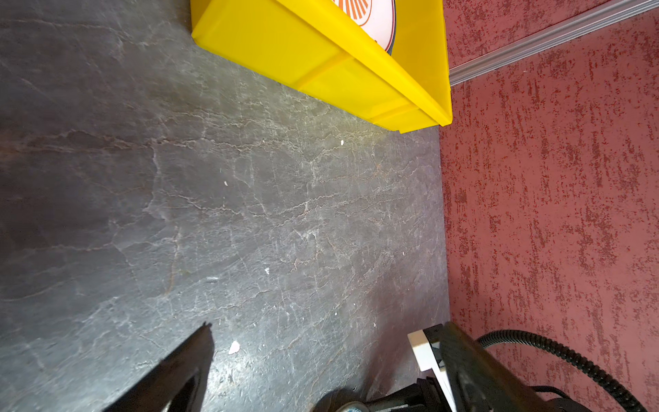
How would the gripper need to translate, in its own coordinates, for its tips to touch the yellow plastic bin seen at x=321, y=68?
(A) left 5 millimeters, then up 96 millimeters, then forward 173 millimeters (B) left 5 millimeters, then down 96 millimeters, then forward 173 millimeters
A
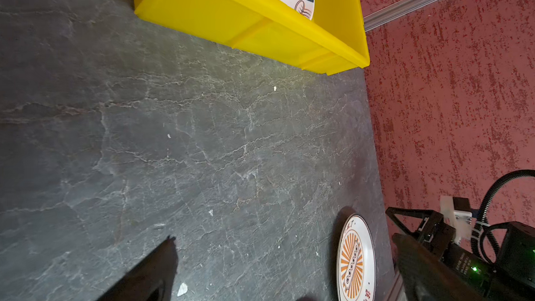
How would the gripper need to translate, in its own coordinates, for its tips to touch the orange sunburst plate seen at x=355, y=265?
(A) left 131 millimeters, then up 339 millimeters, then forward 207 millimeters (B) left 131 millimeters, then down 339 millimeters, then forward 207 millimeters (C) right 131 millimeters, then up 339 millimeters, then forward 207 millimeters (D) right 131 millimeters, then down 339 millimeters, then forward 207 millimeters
D
